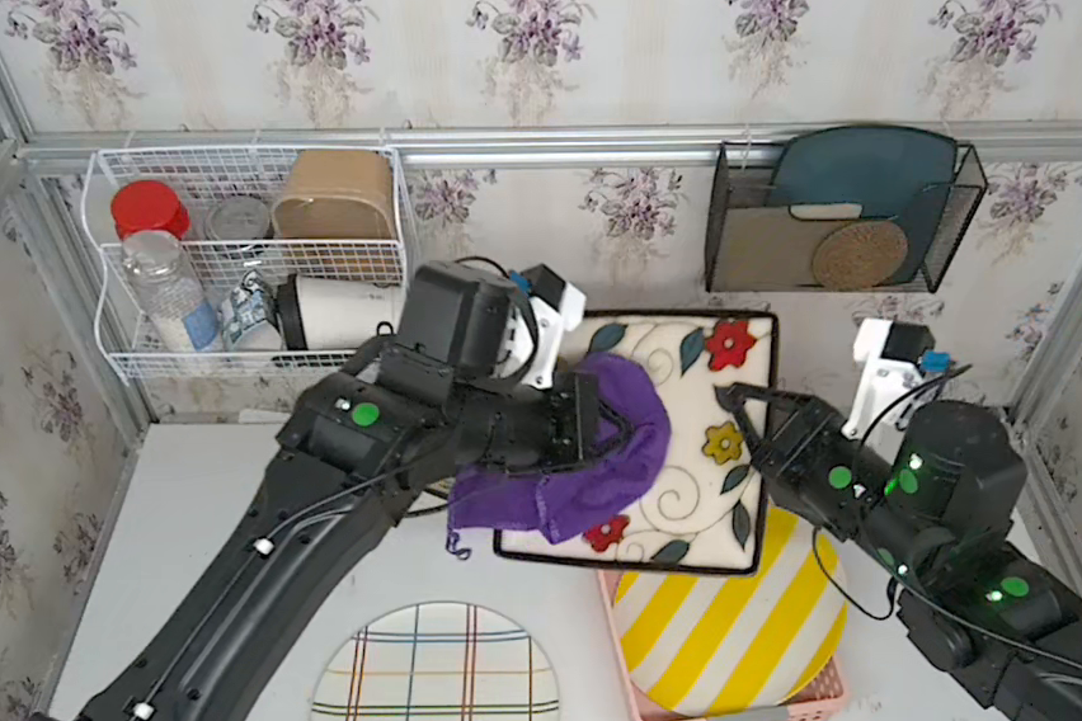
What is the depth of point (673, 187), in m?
1.040
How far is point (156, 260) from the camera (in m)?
0.867
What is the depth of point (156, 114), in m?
0.963
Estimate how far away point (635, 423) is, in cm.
71.4
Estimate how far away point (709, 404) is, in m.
0.725
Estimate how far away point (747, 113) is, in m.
0.975
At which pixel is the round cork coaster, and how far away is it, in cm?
(854, 254), 98.7 cm
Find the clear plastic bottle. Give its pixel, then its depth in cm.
(151, 259), 86.8 cm
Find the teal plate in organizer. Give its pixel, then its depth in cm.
(903, 177), 97.3 cm
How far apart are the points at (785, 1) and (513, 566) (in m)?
0.613
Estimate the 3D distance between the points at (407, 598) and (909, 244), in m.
0.667
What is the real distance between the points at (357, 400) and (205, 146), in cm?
57.5
